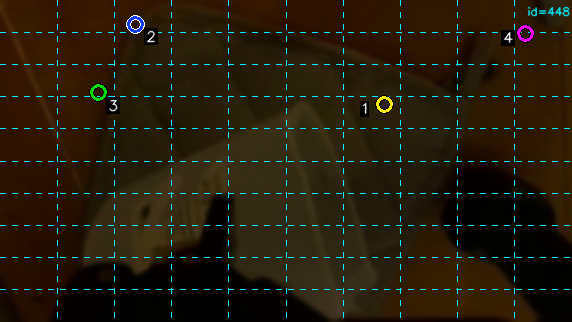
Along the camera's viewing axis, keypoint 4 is two hundred seventy millimetres out.
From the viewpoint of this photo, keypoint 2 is two hundred seventy millimetres away.
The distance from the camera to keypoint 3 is two hundred eighty-five millimetres.
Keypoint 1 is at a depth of two hundred seventy-nine millimetres.
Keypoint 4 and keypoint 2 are two hundred twenty-five millimetres apart.
